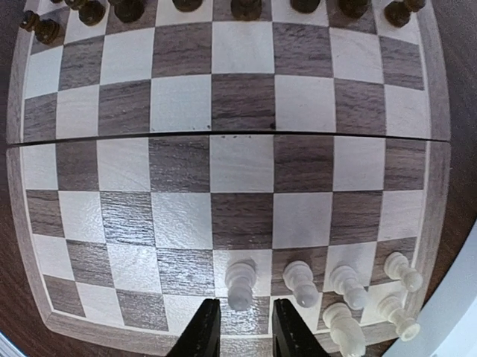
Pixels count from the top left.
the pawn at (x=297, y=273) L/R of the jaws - Right.
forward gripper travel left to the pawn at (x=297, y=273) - 2.7 cm.
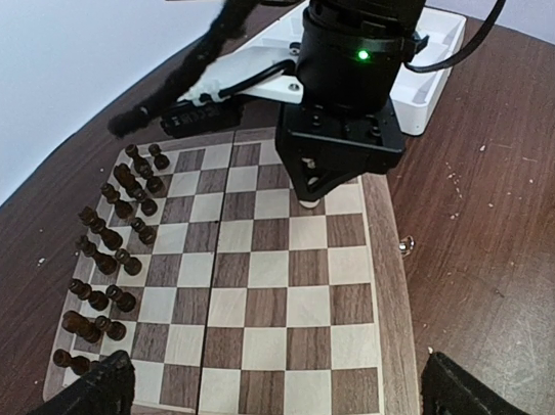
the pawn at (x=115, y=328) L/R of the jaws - Left.
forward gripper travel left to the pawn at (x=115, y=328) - 10.4 cm.
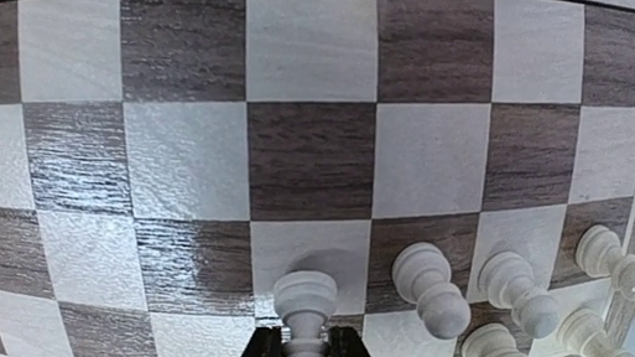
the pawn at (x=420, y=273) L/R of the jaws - Right.
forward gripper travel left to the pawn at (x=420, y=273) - 1.1 cm.
